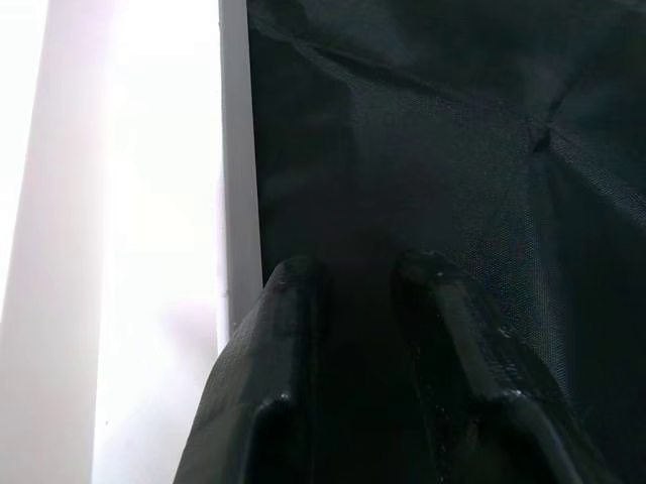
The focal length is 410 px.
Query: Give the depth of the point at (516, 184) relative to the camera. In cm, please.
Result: 11.2
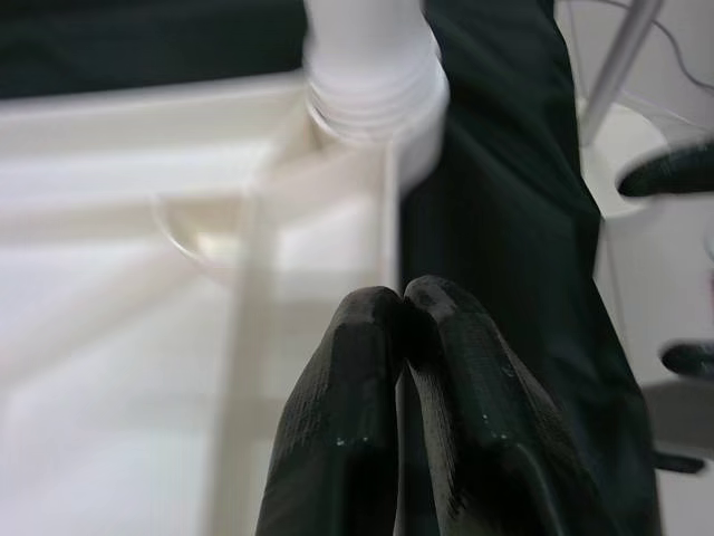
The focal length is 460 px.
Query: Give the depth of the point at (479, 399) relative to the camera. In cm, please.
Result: 6.0
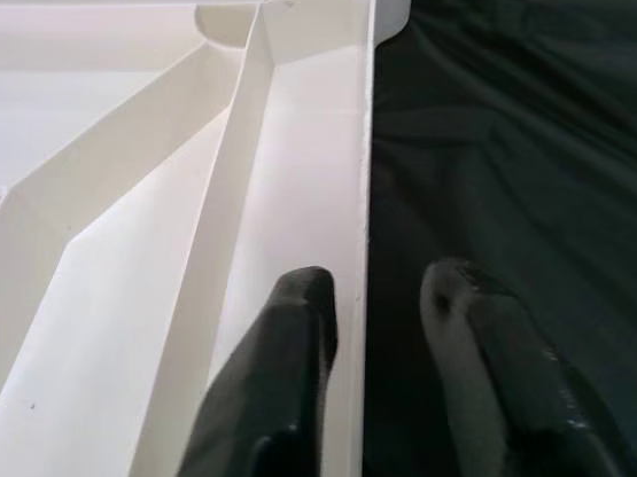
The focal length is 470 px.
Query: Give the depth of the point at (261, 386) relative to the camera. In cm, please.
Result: 6.1
